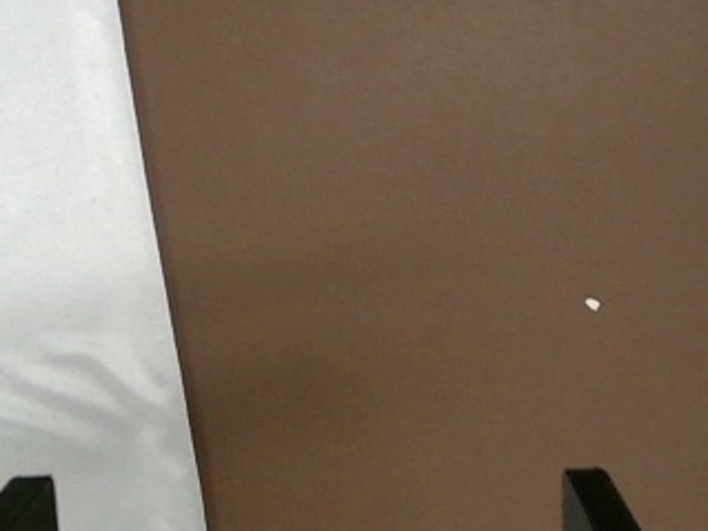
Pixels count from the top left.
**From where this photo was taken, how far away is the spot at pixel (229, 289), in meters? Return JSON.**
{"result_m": 0.627}

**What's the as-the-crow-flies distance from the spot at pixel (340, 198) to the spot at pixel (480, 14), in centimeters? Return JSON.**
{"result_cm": 16.5}

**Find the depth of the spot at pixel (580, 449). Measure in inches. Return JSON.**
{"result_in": 25.2}

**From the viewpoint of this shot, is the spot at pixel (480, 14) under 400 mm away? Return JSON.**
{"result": false}

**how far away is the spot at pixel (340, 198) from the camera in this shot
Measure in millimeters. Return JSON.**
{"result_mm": 615}

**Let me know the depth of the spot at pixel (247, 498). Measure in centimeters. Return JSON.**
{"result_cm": 65.0}

